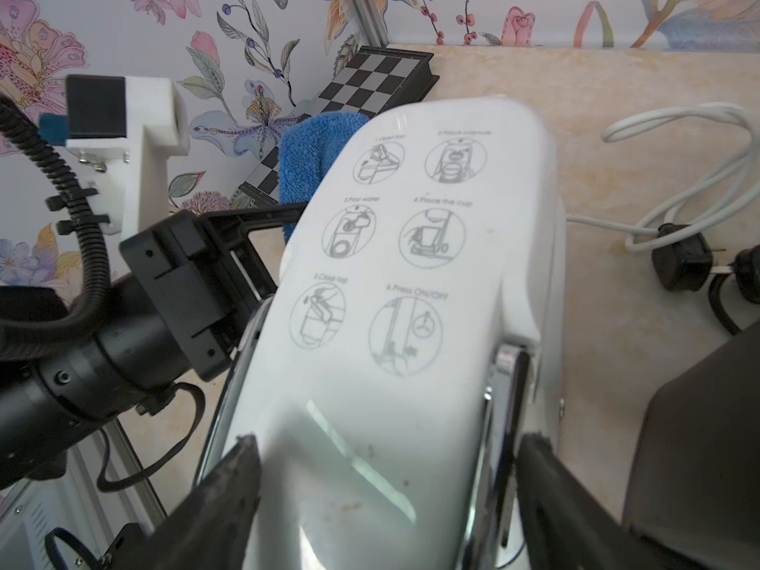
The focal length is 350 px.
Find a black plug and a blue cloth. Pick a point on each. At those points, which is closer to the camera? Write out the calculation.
Black plug: pixel (683, 261), depth ~ 26.0 cm
Blue cloth: pixel (314, 140), depth ~ 19.3 cm
Depths: 19.3 < 26.0
Closer to the camera: blue cloth
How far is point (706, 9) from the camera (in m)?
0.38
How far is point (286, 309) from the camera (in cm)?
11.6
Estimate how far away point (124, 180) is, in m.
0.17
